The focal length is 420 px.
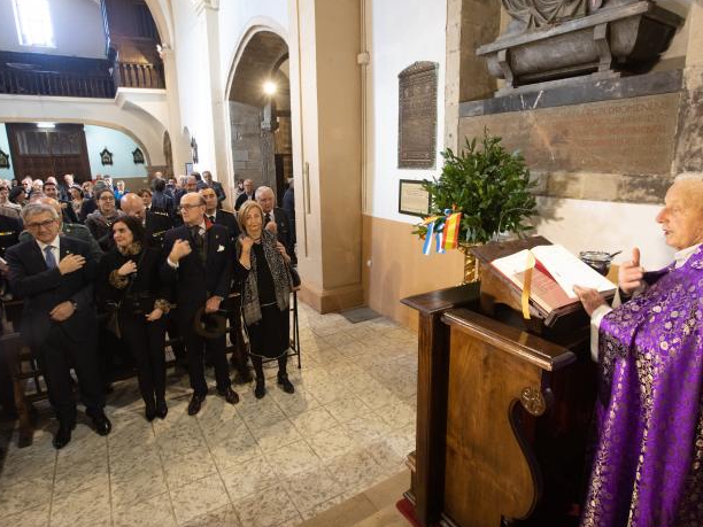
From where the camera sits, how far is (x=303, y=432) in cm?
328

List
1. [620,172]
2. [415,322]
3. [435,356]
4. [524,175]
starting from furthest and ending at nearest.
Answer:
1. [415,322]
2. [524,175]
3. [620,172]
4. [435,356]

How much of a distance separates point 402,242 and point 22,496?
3.95 metres

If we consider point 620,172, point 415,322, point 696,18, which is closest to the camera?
point 696,18

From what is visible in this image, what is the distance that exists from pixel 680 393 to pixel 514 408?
50cm

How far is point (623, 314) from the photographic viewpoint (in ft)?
4.62

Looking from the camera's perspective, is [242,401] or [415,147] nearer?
[242,401]

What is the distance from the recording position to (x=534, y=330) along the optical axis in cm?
162

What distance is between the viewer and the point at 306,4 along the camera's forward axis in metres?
5.18

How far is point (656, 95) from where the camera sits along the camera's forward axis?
2.59 metres

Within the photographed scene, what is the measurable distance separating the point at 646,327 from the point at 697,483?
0.51m

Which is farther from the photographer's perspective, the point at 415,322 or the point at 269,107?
the point at 269,107

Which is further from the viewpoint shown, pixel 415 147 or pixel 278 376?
pixel 415 147

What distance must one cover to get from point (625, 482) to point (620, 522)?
0.16 m

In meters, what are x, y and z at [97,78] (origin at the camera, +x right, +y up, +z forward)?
(-10.00, 7.32, 16.92)

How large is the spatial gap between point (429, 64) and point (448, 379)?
11.9ft

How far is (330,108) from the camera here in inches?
208

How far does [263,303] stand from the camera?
3.60 meters

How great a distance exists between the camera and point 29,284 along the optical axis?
292 cm

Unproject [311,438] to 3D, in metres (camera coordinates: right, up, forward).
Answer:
(-0.29, -1.29, 3.21)

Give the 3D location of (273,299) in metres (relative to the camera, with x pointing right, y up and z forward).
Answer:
(-0.65, -0.30, 3.63)

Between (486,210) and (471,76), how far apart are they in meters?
1.65

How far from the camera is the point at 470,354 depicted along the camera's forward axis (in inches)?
64.6
